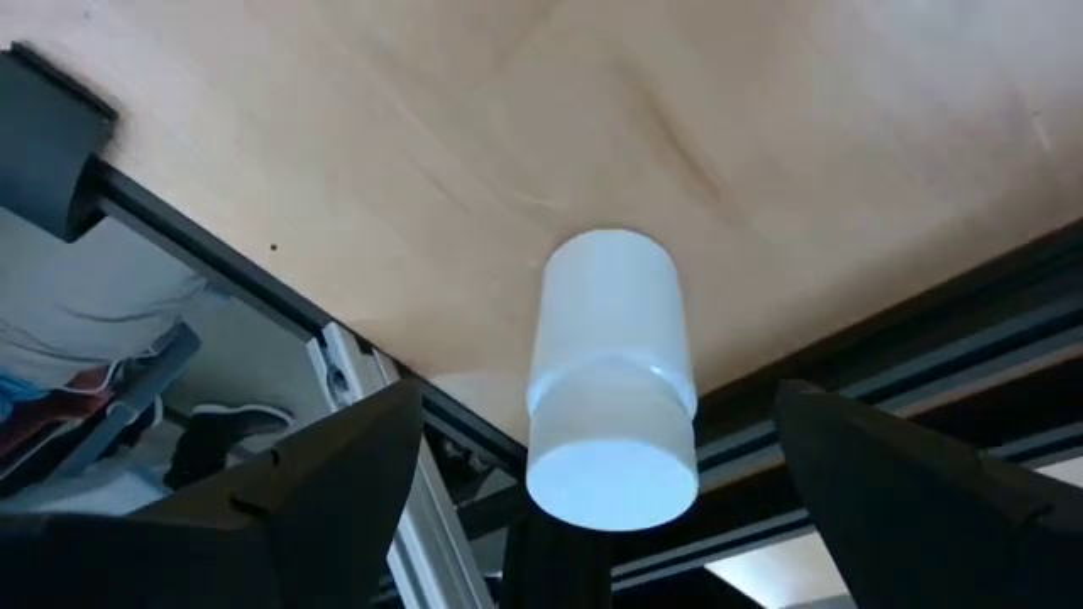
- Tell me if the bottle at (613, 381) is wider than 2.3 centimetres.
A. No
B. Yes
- B.
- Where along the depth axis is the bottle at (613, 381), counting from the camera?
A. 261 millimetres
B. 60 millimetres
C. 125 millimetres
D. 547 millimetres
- C.
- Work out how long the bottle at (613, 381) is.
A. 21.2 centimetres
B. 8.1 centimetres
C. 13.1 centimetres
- B.
